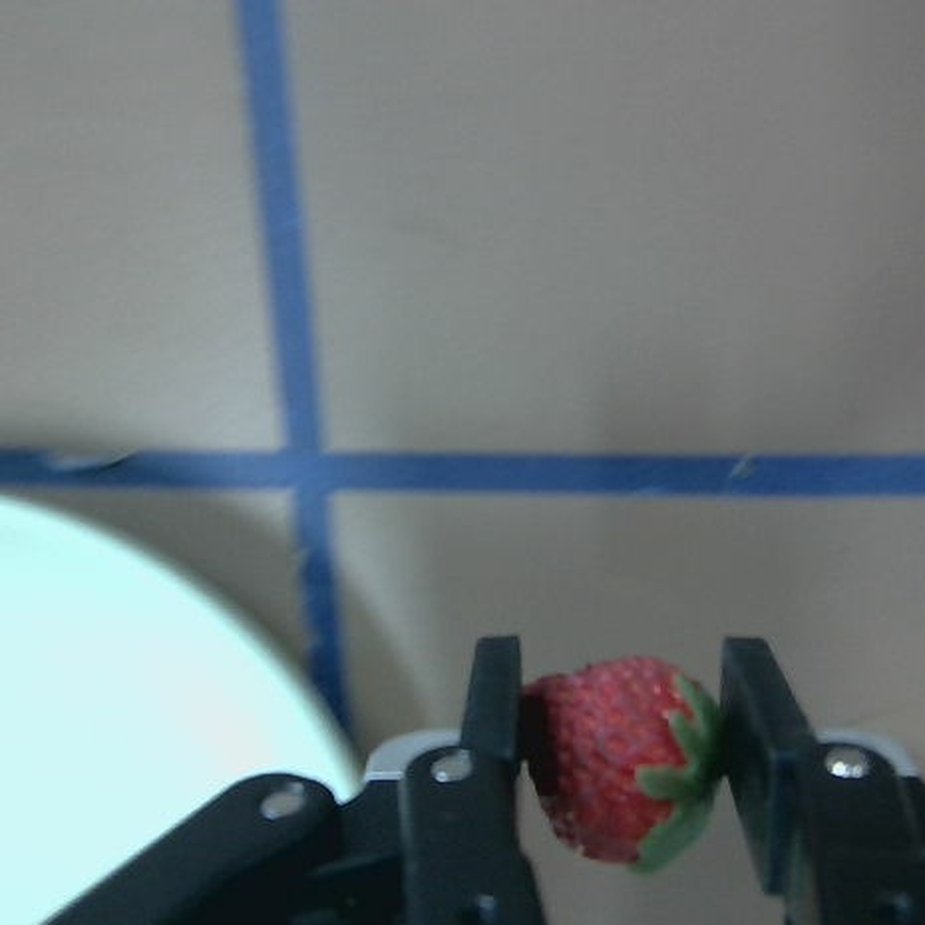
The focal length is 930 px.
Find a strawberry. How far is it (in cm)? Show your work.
Location: (617, 740)
Opposite edges: (620, 659), (620, 862)
Size in pixels = 862 - 659 = 203 px
Actual size ≈ 3.0 cm
Distance = focal length * actual size / size in pixels = 930 * 3.0 / 203 = 13.7 cm
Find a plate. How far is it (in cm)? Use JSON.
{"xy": [92, 695], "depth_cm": 23.1}
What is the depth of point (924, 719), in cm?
21.8
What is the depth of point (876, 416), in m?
0.201
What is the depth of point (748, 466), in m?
0.207
